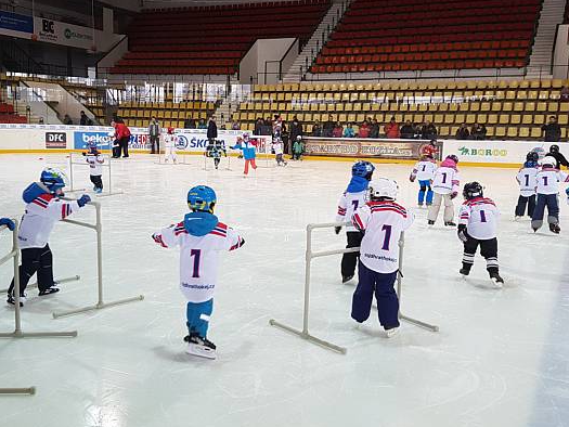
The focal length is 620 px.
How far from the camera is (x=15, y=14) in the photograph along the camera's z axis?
26362 mm

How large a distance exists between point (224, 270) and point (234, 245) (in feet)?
7.31

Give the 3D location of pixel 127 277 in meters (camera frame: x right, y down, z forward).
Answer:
(-1.40, 0.57, 5.46)

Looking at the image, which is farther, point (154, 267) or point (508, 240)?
point (508, 240)

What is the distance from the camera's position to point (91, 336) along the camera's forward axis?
4045 mm

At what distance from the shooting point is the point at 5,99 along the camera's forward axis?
76.9 ft

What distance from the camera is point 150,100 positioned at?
87.3ft

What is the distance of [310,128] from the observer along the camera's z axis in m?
22.8

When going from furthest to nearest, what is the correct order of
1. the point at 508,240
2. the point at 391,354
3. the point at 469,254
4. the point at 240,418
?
the point at 508,240, the point at 469,254, the point at 391,354, the point at 240,418

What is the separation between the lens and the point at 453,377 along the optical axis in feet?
11.8

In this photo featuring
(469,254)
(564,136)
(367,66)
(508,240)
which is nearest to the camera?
(469,254)

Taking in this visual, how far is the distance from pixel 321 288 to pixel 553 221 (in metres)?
4.59

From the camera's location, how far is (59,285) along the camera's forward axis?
5.19 meters

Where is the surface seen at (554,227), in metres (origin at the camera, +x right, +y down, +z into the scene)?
(3.59, 0.18, 8.42)

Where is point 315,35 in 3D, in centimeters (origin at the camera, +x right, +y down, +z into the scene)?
(150, -855, 2945)

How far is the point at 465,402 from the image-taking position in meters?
3.28

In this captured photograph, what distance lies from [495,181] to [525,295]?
33.6 feet

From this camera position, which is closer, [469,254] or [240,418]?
[240,418]

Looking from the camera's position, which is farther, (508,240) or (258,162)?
(258,162)

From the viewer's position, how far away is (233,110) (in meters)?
25.6

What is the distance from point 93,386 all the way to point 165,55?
29.6m

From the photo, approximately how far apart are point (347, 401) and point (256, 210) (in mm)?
6507

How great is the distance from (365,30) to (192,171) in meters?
15.3
